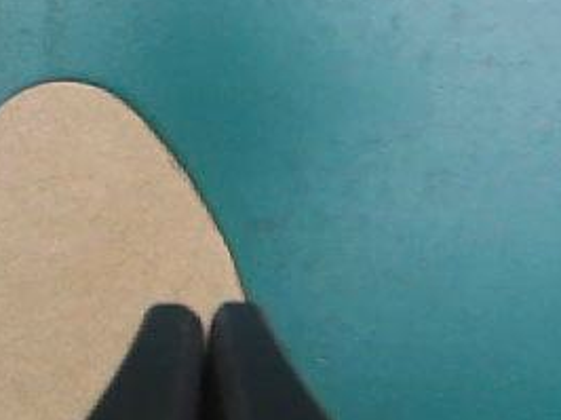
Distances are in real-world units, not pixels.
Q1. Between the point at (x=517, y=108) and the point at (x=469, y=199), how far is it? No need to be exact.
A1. 2 centimeters

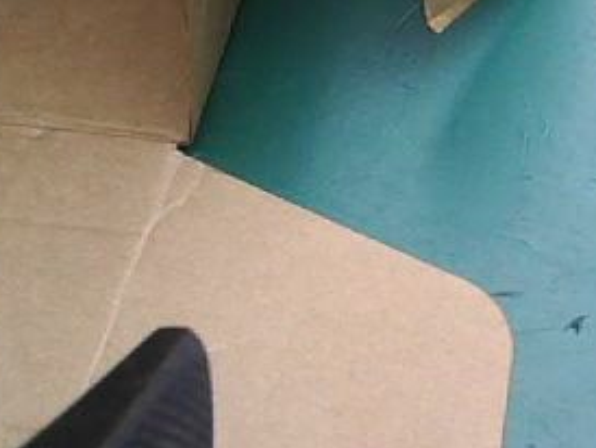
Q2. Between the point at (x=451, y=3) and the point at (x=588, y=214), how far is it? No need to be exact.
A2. 7 centimeters

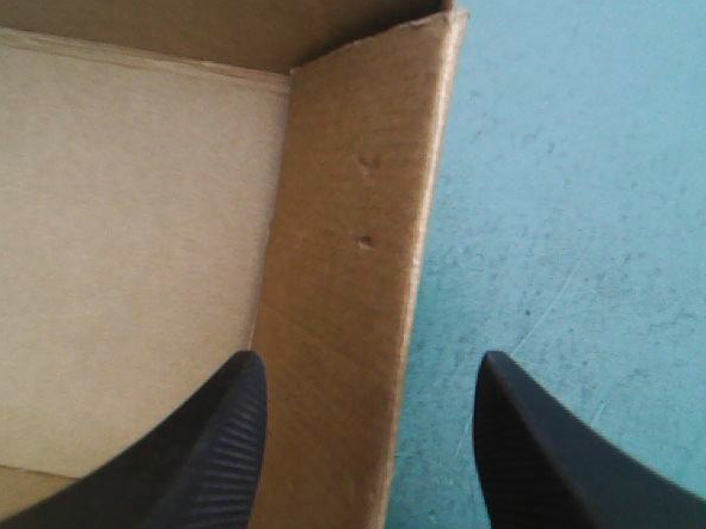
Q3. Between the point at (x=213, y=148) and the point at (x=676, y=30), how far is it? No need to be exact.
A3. 20 centimeters

